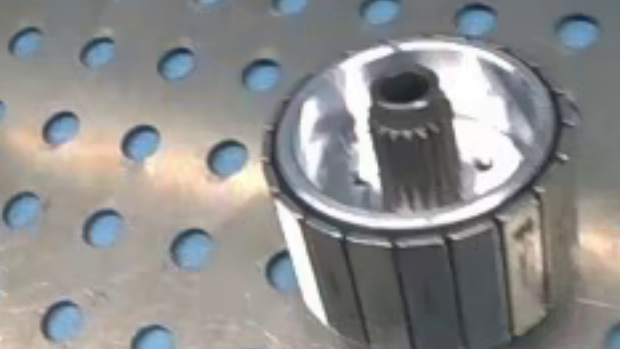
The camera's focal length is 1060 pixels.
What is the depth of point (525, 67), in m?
0.13
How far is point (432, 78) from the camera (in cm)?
12.6
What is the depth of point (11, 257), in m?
0.17
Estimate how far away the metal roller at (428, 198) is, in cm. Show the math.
Real size ≈ 3.6 cm
Opposite edges: (275, 198), (570, 198)
Size in pixels = 570 − 275 = 295 px
Depth = focal length × real size ÷ size in pixels = 1060 × 3.6 ÷ 295 = 12.9 cm
